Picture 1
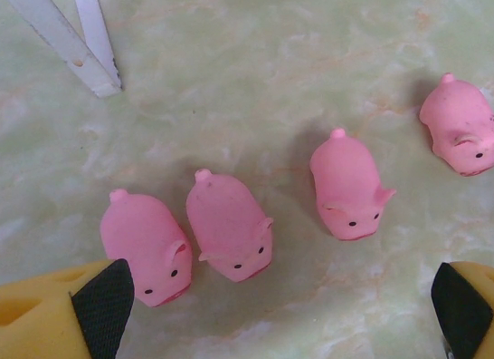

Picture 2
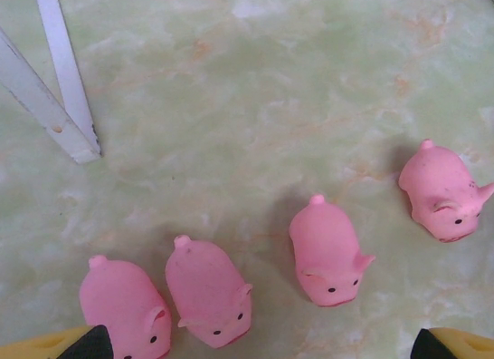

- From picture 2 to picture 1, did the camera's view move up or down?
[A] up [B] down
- B
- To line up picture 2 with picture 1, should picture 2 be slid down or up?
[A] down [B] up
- B
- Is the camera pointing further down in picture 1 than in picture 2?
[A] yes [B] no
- A
